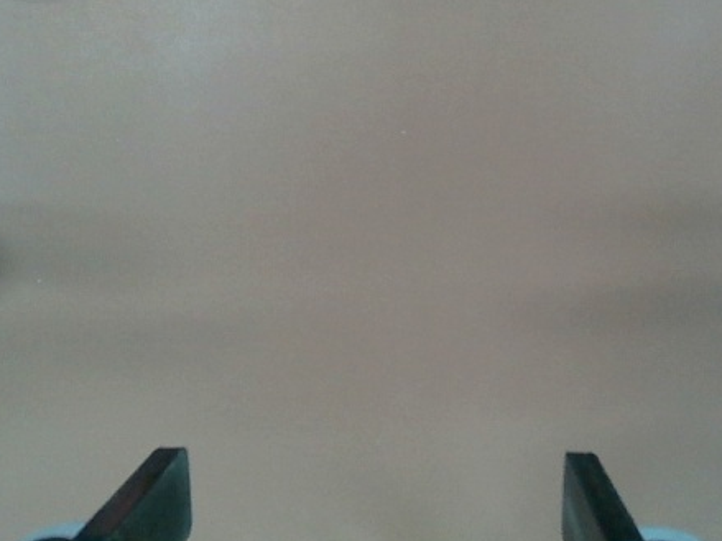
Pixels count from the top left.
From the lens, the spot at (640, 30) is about 0.508 m away.
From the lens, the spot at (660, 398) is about 0.608 m away.
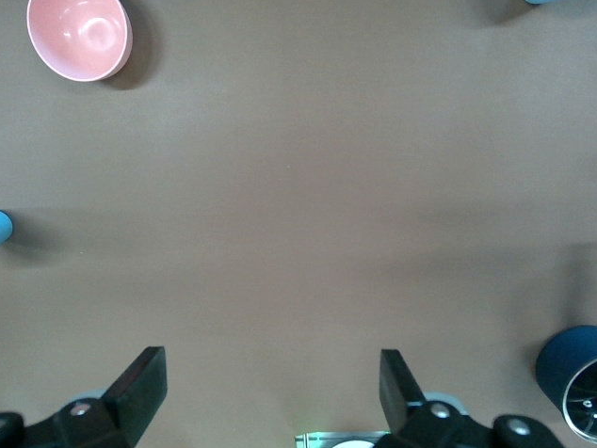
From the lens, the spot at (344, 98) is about 0.545 m away.
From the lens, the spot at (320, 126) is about 0.556 m away.
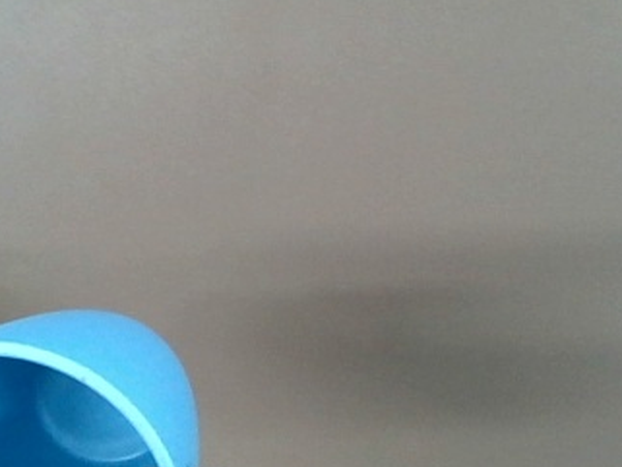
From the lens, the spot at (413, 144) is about 0.463 m away.
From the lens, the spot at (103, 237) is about 0.463 m away.
